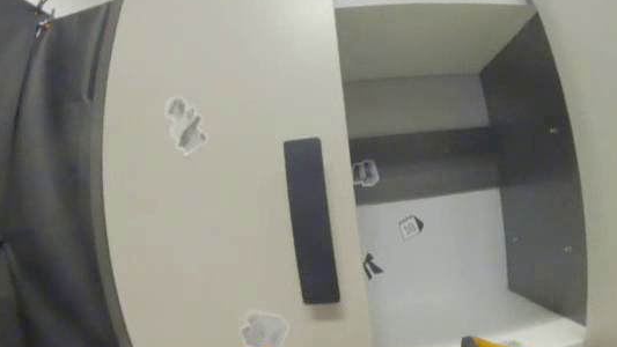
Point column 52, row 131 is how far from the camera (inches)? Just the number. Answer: 34.3
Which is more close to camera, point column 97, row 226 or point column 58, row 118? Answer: point column 97, row 226
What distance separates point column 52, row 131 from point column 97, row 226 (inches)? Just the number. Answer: 30.4
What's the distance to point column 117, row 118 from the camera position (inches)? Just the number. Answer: 13.5
